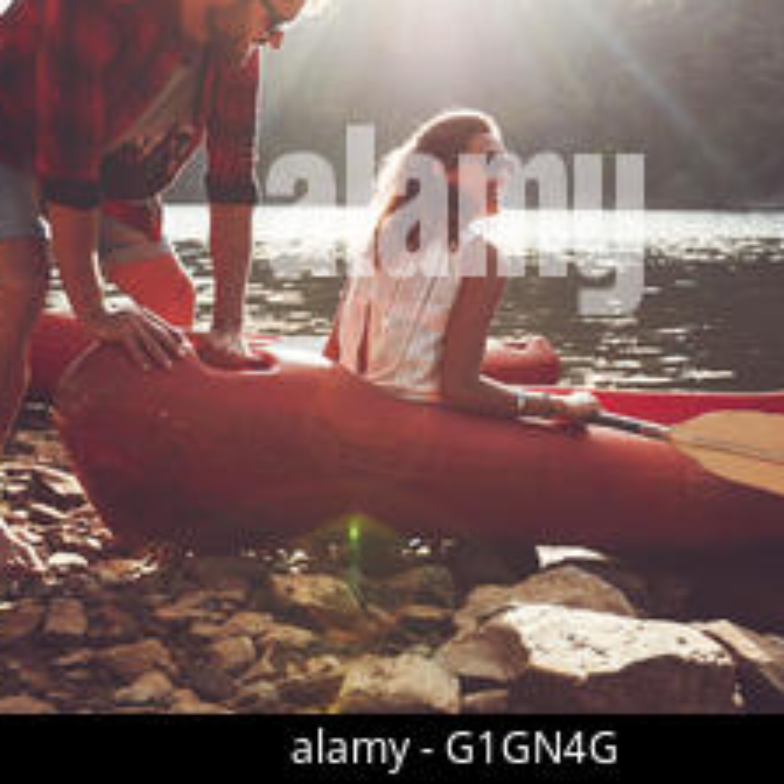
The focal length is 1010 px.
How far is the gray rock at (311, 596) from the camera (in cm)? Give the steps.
Edges: (272, 597), (360, 602)
Physical size ≈ 29.4 cm
Apparent size = √((360 - 272)² + (602 - 597)²) = 88 px
Depth = focal length · physical size / apparent size = 1010 · 29.4 / 88 = 337.4 cm
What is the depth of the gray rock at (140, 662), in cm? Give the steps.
Edges: (102, 666), (171, 654)
Physical size ≈ 19.5 cm
Apparent size = √((171 - 102)² + (666 - 654)²) = 70 px
Depth = focal length · physical size / apparent size = 1010 · 19.5 / 70 = 281.4 cm
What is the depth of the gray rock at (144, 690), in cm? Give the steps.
Edges: (114, 700), (172, 682)
Physical size ≈ 16.2 cm
Apparent size = √((172 - 114)² + (700 - 682)²) = 61 px
Depth = focal length · physical size / apparent size = 1010 · 16.2 / 61 = 268.2 cm
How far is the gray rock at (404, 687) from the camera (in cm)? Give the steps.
Edges: (339, 684), (460, 684)
Physical size ≈ 32.5 cm
Apparent size = 460 - 339 = 121 px
Depth = focal length · physical size / apparent size = 1010 · 32.5 / 121 = 271.3 cm
